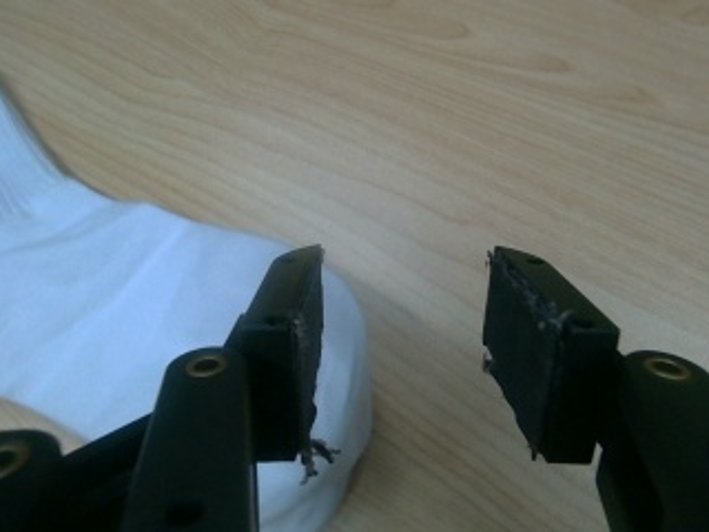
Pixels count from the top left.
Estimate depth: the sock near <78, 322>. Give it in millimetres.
approx. 176 mm
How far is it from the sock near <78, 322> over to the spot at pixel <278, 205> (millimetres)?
approx. 86 mm
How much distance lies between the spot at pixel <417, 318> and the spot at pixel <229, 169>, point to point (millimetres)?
approx. 102 mm
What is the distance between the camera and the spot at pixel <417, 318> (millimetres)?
approx. 171 mm
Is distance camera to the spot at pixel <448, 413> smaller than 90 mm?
no
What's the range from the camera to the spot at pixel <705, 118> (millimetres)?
approx. 198 mm
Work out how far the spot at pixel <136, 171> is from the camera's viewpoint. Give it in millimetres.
approx. 209 mm
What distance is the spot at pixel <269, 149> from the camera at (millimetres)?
approx. 208 mm
